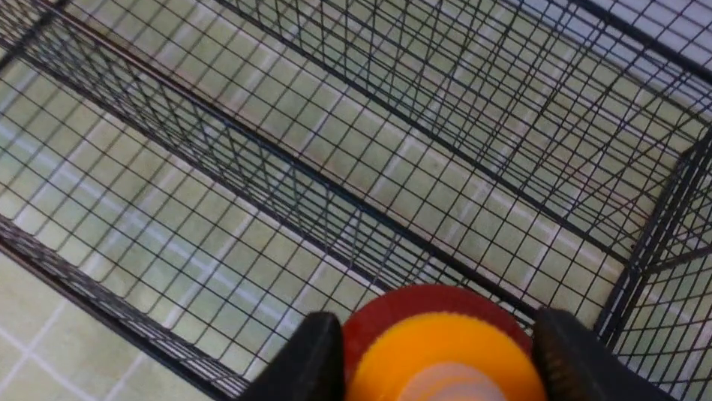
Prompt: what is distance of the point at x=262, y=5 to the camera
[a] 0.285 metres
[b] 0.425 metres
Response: [b]

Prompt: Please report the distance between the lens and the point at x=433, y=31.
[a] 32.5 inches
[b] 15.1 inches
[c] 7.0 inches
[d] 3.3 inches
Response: [b]

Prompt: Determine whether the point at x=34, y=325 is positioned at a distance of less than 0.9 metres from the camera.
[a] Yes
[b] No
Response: [a]

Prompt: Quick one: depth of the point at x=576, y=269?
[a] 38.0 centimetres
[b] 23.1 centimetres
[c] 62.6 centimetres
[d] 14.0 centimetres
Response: [a]

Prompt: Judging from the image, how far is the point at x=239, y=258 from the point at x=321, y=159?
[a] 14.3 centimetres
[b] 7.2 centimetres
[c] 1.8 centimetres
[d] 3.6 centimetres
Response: [b]

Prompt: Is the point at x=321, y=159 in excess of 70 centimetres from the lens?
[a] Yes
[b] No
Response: [b]

